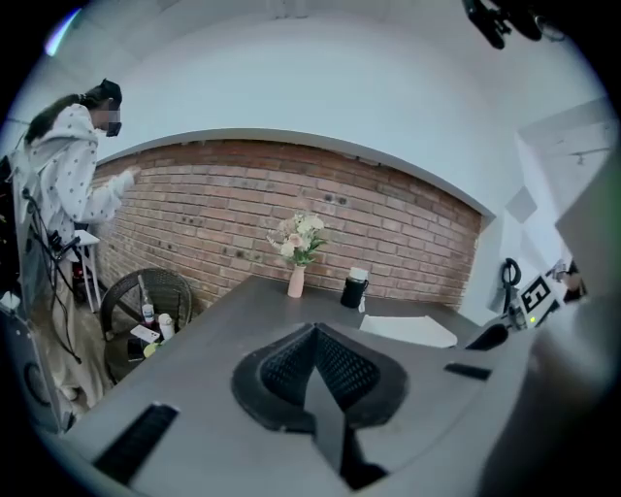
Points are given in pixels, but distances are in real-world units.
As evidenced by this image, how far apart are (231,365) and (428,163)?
990 mm

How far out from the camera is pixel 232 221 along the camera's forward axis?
2.240 feet

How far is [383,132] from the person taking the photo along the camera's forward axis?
50.6 cm

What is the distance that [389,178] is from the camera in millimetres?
668

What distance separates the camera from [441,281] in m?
0.743

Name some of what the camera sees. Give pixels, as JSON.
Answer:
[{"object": "person", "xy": [73, 184]}]

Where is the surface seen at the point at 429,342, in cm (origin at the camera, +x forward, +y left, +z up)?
(26.7, -28.6, -22.8)

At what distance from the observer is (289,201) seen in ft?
2.225

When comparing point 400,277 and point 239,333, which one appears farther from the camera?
point 400,277

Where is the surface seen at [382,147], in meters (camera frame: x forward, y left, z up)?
(0.516, -0.298, 0.442)

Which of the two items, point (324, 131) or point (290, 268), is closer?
point (324, 131)

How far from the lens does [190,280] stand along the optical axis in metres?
0.712

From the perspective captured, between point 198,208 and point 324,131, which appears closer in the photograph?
point 324,131

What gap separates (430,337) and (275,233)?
0.703m

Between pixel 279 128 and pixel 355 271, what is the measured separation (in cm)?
67.8

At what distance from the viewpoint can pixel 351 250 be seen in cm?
71.1

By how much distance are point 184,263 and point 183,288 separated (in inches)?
7.13

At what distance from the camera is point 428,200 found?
0.683 meters
